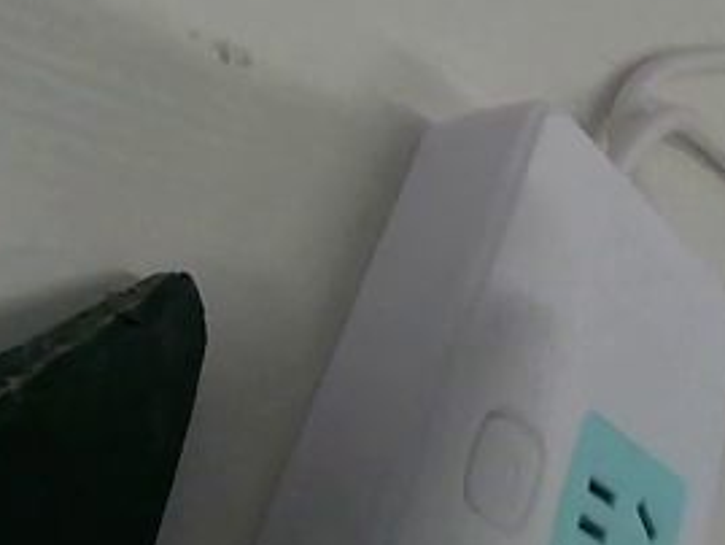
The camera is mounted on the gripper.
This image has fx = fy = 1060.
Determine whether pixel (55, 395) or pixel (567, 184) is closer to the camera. pixel (55, 395)
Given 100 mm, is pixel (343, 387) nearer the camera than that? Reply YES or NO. NO
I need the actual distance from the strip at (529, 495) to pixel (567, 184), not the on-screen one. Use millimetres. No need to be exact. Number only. 52
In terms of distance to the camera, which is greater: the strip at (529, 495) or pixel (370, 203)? pixel (370, 203)
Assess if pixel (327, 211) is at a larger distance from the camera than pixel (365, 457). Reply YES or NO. YES
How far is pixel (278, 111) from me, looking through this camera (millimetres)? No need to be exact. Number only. 176
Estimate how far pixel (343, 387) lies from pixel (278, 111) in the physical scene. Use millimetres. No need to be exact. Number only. 46
